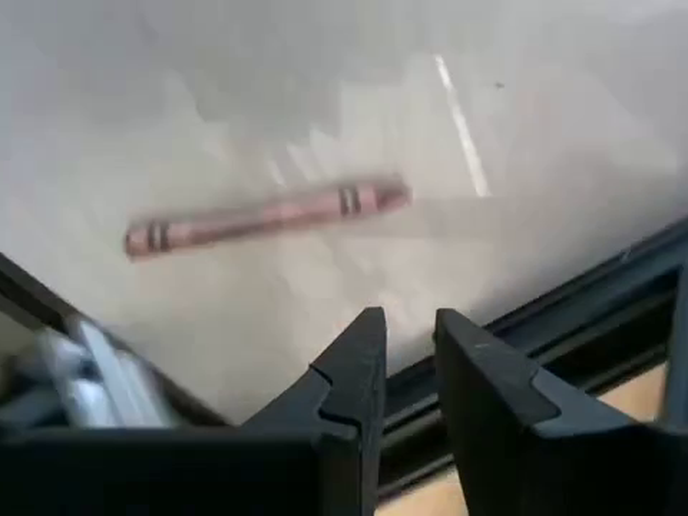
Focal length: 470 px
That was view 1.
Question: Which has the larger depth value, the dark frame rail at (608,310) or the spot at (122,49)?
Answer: the dark frame rail at (608,310)

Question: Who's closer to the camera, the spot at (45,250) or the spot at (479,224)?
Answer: the spot at (45,250)

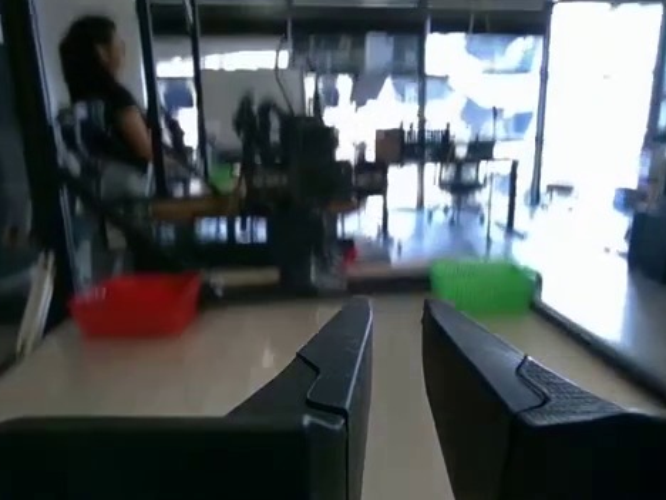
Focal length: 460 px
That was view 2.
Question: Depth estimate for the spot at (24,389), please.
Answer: roughly 23.8 inches

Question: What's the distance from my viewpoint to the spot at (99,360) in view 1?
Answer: roughly 6.4 inches

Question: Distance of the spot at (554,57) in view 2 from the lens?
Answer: roughly 129.8 inches

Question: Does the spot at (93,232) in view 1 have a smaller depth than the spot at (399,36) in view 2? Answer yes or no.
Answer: yes

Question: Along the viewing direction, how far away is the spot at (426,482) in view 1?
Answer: roughly 9.9 inches

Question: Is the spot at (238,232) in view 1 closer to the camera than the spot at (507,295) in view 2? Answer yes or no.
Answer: yes

